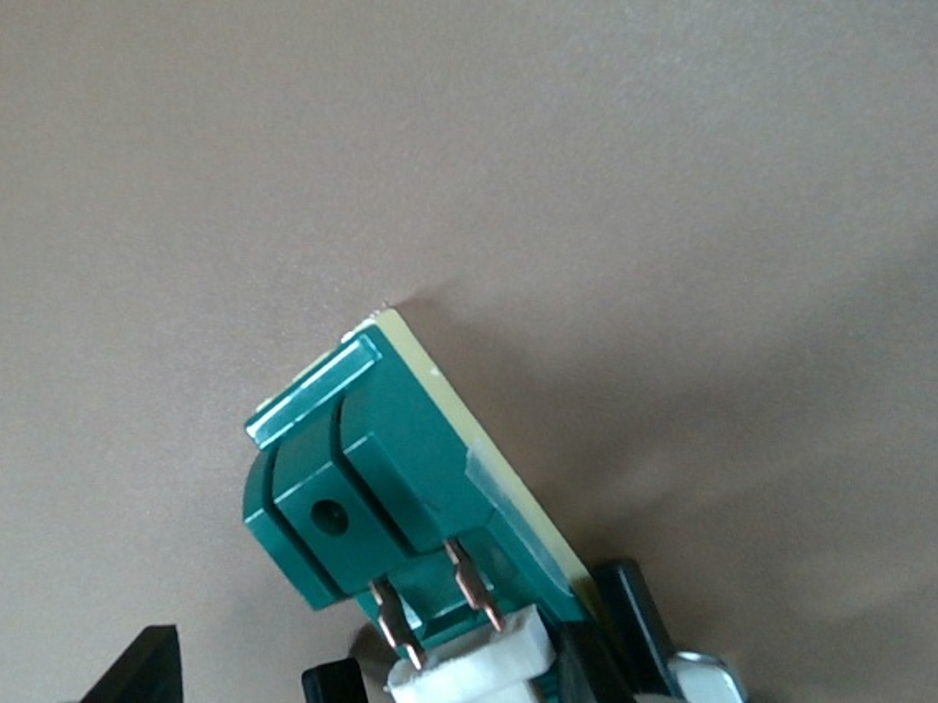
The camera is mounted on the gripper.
The width across the green terminal block works out to 58 mm.
